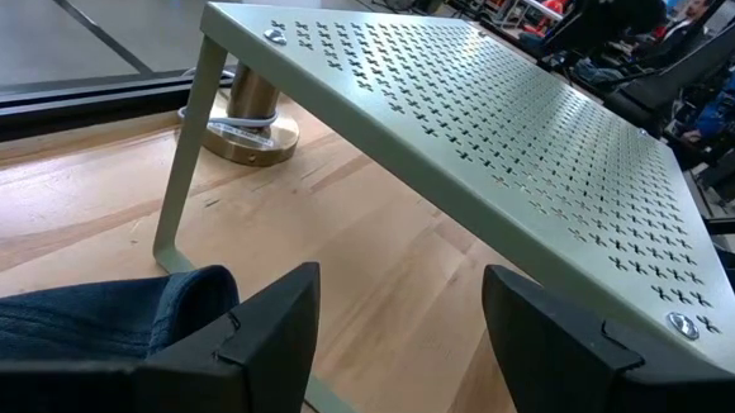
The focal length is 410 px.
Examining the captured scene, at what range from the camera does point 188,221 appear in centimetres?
28.1

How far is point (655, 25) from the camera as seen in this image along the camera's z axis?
424mm

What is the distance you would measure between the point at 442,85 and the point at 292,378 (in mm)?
168

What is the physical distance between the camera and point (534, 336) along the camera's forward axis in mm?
80

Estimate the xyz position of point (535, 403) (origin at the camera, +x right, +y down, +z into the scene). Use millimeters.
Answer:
(33, 39, 79)

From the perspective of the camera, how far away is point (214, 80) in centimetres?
18.4

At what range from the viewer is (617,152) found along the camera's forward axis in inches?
10.36

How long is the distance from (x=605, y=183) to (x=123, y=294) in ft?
0.791

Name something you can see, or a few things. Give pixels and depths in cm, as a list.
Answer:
- blue denim cap [85,321]: 18.1 cm

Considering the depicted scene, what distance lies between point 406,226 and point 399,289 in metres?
0.081

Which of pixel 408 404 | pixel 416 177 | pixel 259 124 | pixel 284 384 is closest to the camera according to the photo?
pixel 284 384

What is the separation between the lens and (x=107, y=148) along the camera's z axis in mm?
297

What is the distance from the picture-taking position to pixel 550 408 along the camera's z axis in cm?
7.4

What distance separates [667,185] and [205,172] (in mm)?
324

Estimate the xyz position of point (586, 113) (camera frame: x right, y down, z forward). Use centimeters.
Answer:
(16.1, -6.8, 30.2)

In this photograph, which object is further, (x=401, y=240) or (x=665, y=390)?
(x=401, y=240)

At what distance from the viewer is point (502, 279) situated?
0.094 m

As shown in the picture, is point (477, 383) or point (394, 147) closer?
point (394, 147)
